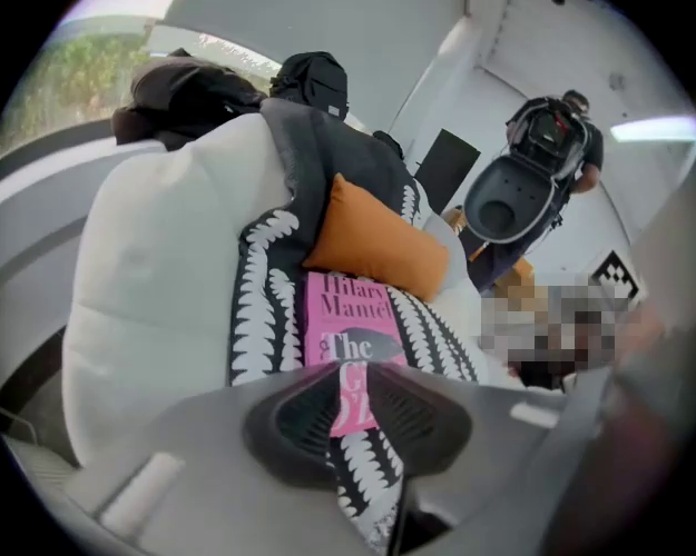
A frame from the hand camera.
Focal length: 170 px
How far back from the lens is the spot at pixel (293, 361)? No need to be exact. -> Looks like 20 centimetres.
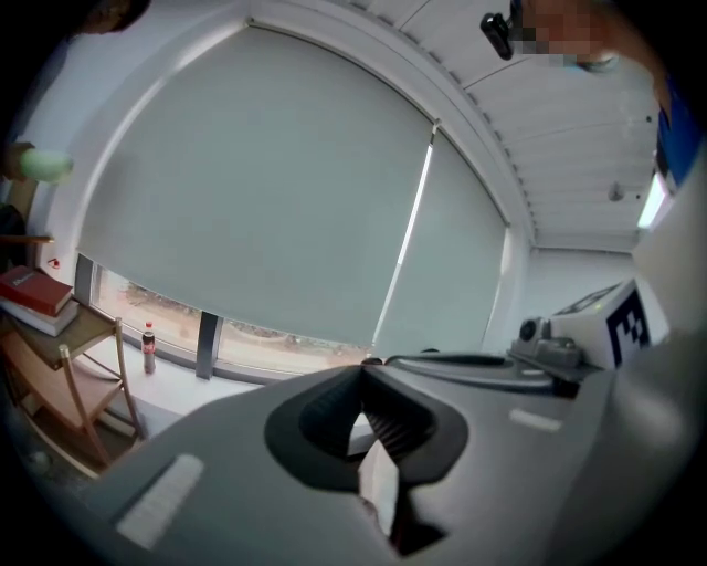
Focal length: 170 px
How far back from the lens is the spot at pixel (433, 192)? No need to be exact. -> Looks like 106 centimetres.
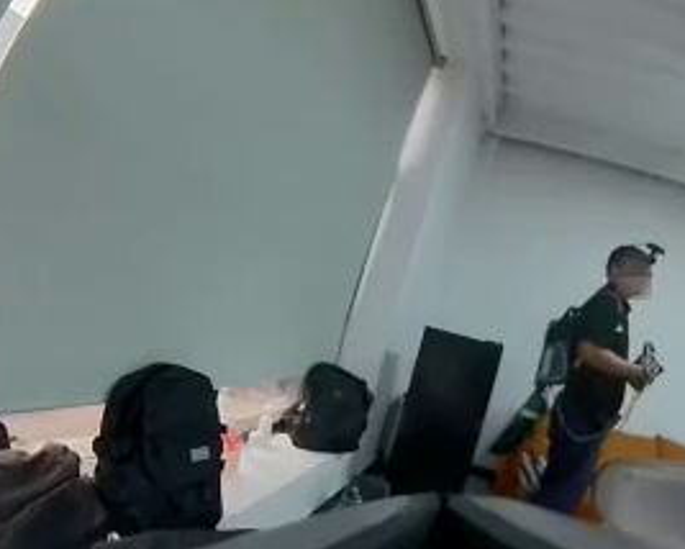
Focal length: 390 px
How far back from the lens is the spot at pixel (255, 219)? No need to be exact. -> Looks like 122 centimetres.
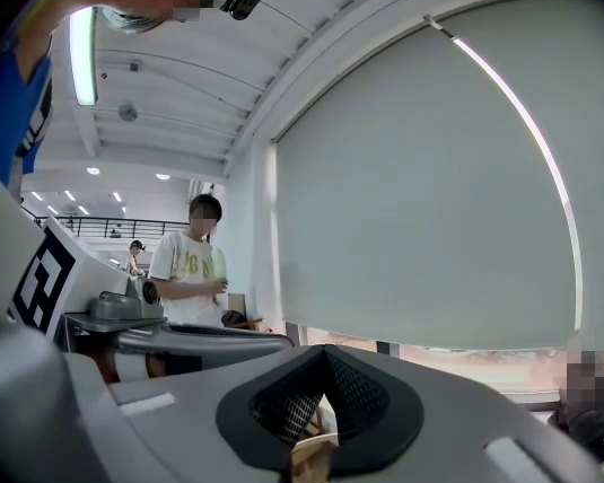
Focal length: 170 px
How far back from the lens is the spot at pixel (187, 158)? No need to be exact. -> Looks like 212 centimetres.
